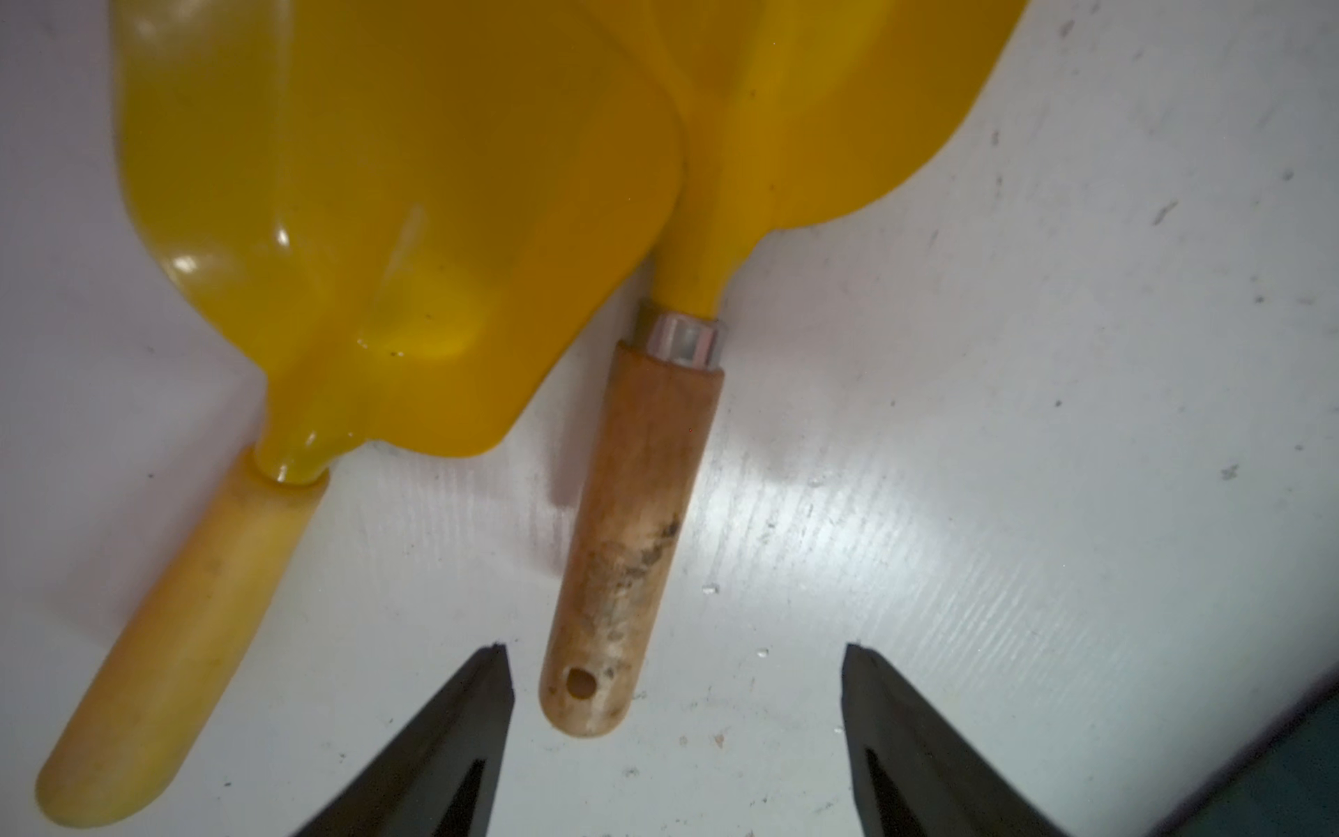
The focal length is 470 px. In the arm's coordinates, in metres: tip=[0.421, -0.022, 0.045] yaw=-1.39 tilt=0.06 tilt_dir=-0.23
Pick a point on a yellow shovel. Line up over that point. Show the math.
Yellow shovel: pixel (402, 176)
Spot straight below the gripper: (668, 561)
Gap right in the picture ≈ -0.043 m
Gap up in the picture ≈ 0.087 m
Picture right, in the arm's axes = (cos(yaw), sin(yaw)) = (cos(-1.39), sin(-1.39)) = (0.180, -0.984)
Picture up, in the arm's axes = (-sin(yaw), cos(yaw)) = (0.984, 0.180)
Move = gap right × picture right + gap up × picture up = -0.043 × (0.180, -0.984) + 0.087 × (0.984, 0.180) = (0.078, 0.058) m
New position = tip + move = (0.421, -0.022) + (0.078, 0.058) = (0.499, 0.036) m
Length of the move = √(0.078² + 0.058²) = 0.097 m
Lined up before moving (within 0.02 m)? 0.097 ≥ 0.02, so no
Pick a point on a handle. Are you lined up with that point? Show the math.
Handle: pixel (178, 649)
Spot straight below the gripper: (668, 561)
Gap right in the picture ≈ -0.108 m
Gap up in the picture ≈ -0.001 m
Picture right, in the arm's axes = (cos(yaw), sin(yaw)) = (cos(-1.39), sin(-1.39)) = (0.180, -0.984)
Picture up, in the arm's axes = (-sin(yaw), cos(yaw)) = (0.984, 0.180)
Move = gap right × picture right + gap up × picture up = -0.108 × (0.180, -0.984) + (-0.001) × (0.984, 0.180) = (-0.020, 0.106) m
New position = tip + move = (0.421, -0.022) + (-0.020, 0.106) = (0.401, 0.084) m
Length of the move = √((-0.020)² + 0.106²) = 0.108 m
Lined up (within 0.02 m)? 0.108 ≥ 0.02, so no
